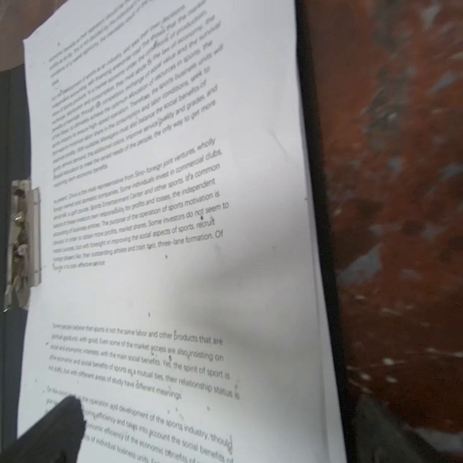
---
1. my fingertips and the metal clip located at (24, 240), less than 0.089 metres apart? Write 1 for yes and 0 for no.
0
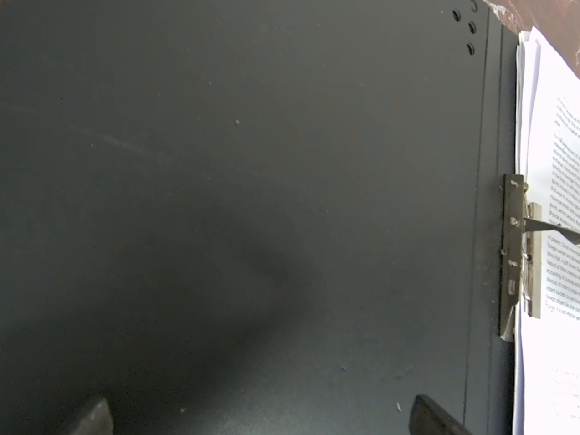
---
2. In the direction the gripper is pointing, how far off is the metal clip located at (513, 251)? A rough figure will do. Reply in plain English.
0.10 metres along the approach axis.
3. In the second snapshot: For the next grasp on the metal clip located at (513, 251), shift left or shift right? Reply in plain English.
I'm going with right.
